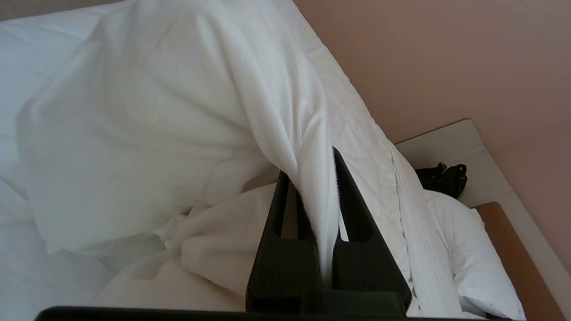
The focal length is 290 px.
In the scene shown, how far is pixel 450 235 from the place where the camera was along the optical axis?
1824 mm

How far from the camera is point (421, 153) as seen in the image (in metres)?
3.105

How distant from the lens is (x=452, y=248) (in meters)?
1.743

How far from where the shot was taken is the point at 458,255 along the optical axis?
1.680 m

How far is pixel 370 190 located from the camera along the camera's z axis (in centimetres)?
129.2

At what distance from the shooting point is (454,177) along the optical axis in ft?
8.450

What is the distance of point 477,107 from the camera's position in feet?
9.181

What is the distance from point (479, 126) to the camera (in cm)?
292.4

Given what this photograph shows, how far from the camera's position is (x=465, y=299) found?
1493 millimetres
